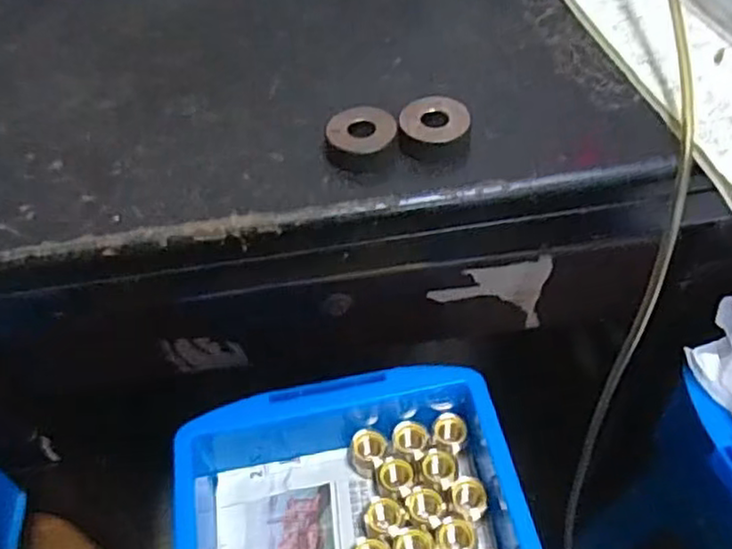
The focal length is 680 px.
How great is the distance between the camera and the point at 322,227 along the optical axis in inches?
14.62

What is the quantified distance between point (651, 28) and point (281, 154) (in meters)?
0.258

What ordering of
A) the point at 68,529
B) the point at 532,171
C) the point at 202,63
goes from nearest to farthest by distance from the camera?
1. the point at 532,171
2. the point at 202,63
3. the point at 68,529

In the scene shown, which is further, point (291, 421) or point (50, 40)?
point (291, 421)

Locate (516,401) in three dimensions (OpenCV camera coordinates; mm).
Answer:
(242, 204, 1092)

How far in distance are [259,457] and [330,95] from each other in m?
0.304

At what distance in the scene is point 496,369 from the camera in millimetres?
1103

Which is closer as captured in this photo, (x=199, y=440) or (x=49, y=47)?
(x=49, y=47)

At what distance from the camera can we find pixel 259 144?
0.403 meters

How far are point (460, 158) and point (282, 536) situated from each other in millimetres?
328

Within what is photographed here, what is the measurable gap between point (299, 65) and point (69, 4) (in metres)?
0.204

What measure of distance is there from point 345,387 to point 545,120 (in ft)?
0.838

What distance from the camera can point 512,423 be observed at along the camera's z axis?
1098mm

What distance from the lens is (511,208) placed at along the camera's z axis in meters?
0.377

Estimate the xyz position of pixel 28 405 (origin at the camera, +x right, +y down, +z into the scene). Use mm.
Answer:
(-297, 116, 601)

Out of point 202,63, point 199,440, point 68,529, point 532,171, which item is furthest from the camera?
point 68,529

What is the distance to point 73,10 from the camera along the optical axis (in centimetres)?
51.2

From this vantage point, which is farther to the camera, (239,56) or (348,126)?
(239,56)

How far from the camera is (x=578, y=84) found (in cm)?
42.4

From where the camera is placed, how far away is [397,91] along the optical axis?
0.426 metres

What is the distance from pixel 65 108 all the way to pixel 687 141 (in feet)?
1.230

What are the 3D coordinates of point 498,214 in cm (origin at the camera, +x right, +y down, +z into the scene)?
(7.3, -3.3, 37.8)

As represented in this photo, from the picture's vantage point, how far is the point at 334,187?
1.241 feet
